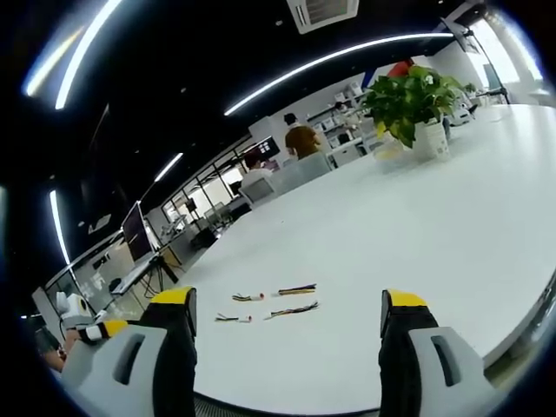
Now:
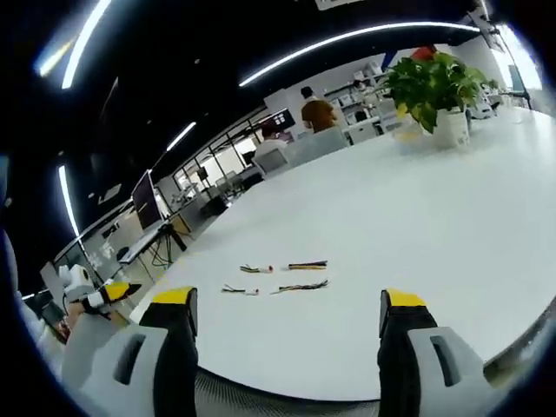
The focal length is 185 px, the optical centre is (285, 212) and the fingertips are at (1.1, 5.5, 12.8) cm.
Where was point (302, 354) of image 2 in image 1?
[298, 373]
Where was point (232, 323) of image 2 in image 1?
[227, 350]
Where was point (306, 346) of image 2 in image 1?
[301, 365]
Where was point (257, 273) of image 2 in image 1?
[249, 301]
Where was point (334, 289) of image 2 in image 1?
[325, 310]
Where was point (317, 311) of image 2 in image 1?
[309, 332]
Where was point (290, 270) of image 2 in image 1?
[281, 296]
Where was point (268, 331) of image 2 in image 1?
[263, 355]
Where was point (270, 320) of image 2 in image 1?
[264, 344]
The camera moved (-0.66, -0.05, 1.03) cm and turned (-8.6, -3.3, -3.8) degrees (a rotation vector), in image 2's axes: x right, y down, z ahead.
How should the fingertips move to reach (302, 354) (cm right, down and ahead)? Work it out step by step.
Match in image 1: (298, 373)
Lens distortion: too large to triangulate
Depth ≈ 15.5 cm
Right of the camera ≈ 1.9 cm
Down from the camera ≈ 15.3 cm
Offset = (right, down, depth) - fingertips = (1.9, 15.3, 15.5) - (1.1, 5.5, 12.8) = (0.8, 9.8, 2.7) cm
Between the fingers? no
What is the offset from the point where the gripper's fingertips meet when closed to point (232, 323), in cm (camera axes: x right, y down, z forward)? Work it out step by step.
Match in image 1: (227, 350)
Lens distortion: too large to triangulate
Depth ≈ 23.9 cm
Right of the camera ≈ -8.1 cm
Down from the camera ≈ 17.2 cm
Offset = (right, down, depth) - fingertips = (-8.1, 17.2, 23.9) - (1.1, 5.5, 12.8) = (-9.2, 11.7, 11.1) cm
Between the fingers? no
